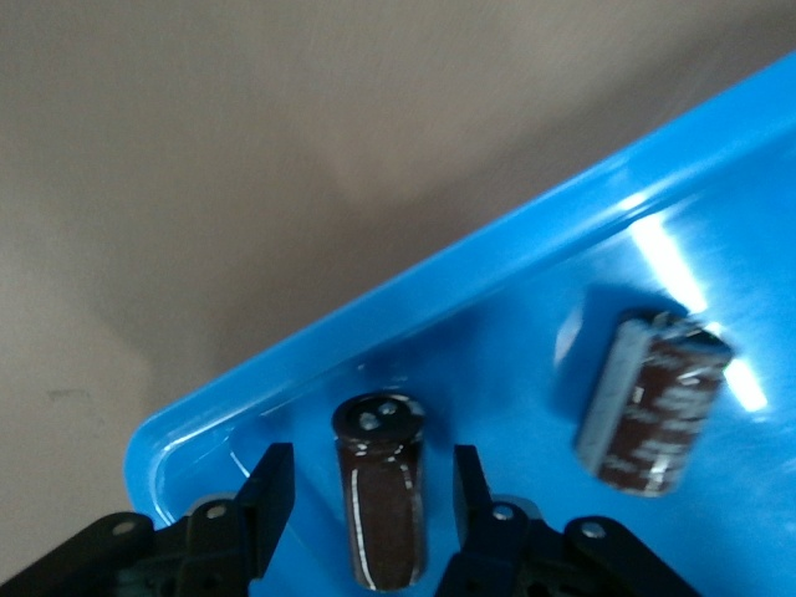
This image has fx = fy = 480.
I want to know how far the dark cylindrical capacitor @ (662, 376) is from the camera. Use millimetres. 121
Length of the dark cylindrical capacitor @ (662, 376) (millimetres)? 50
